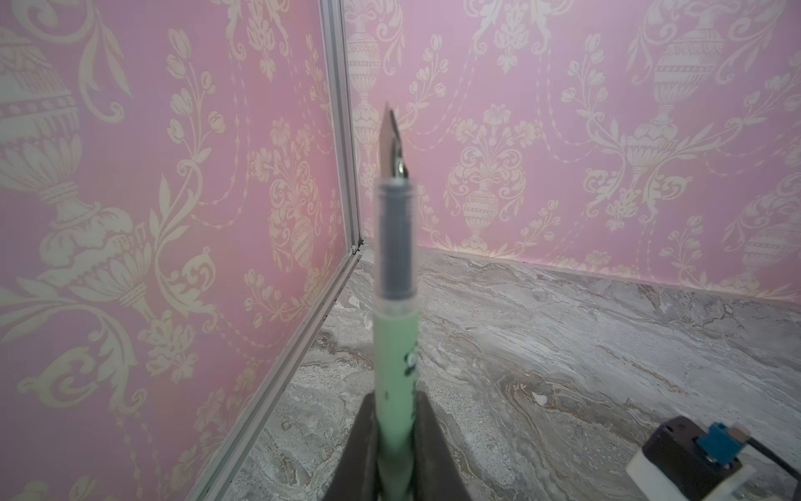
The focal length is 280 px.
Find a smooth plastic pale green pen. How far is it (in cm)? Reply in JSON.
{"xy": [396, 315], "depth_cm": 6.6}
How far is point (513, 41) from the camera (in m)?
0.494
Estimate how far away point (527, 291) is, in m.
0.602
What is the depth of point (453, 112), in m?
0.576
